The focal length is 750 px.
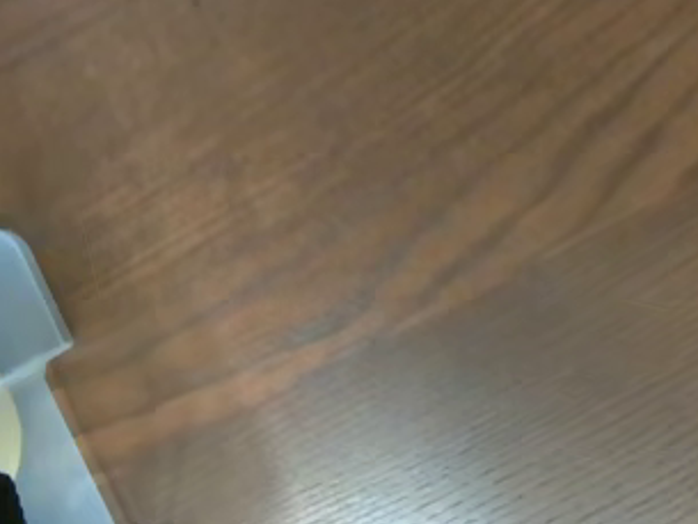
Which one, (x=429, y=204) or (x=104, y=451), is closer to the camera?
(x=429, y=204)

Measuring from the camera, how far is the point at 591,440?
12.80 inches

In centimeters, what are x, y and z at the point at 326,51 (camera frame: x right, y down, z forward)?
(-1.0, -9.4, 33.2)

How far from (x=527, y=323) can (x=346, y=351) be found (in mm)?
82

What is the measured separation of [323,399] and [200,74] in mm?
159

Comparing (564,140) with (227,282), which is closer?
(564,140)

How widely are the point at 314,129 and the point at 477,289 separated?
10.2 cm

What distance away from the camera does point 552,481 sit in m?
0.329

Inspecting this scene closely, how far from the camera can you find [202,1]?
13.34 inches

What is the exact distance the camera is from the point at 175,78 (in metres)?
0.343

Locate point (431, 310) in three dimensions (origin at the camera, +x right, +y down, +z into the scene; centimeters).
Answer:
(3.7, 2.2, 33.2)

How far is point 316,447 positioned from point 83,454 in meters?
0.115

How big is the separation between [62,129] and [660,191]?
0.893 ft

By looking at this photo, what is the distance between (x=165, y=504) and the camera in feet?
1.168

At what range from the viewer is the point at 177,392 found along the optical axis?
1.154ft

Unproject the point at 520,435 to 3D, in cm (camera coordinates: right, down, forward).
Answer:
(7.7, 7.8, 32.9)

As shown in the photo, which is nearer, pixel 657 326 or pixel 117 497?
pixel 657 326

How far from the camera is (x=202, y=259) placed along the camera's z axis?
13.62 inches

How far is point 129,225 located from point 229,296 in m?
0.058

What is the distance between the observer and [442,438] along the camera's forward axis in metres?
0.335

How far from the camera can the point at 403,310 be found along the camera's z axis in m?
0.334
